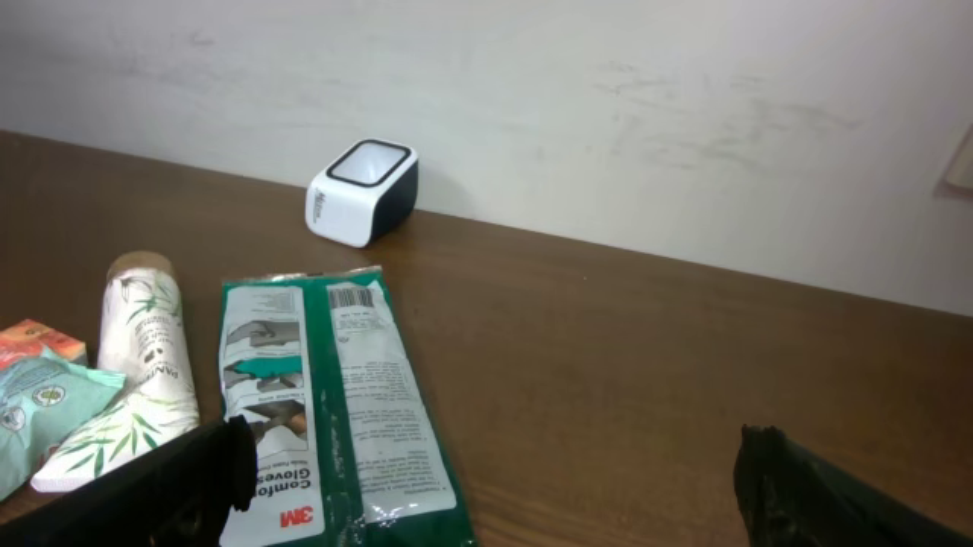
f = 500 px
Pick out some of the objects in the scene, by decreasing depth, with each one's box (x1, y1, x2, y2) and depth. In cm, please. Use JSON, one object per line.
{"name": "white and black device", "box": [306, 140, 418, 248], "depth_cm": 52.9}
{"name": "green glove package", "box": [219, 267, 476, 547], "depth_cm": 33.6}
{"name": "orange box", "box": [0, 319, 87, 369], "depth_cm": 32.2}
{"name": "white tube with leaves", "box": [30, 252, 199, 492], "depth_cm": 31.9}
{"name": "light blue snack packet", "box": [0, 348, 126, 500], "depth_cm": 26.2}

